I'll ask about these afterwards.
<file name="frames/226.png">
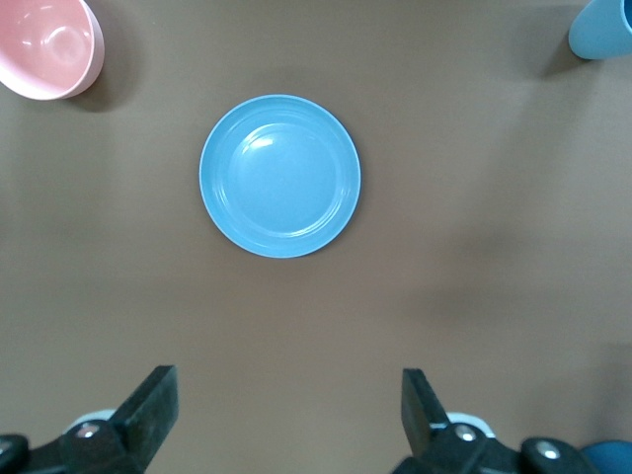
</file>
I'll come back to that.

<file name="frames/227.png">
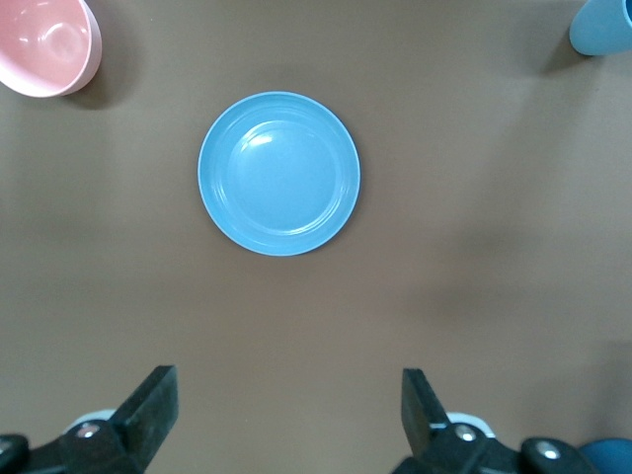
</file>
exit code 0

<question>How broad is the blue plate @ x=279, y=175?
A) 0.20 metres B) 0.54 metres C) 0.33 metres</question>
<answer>A</answer>
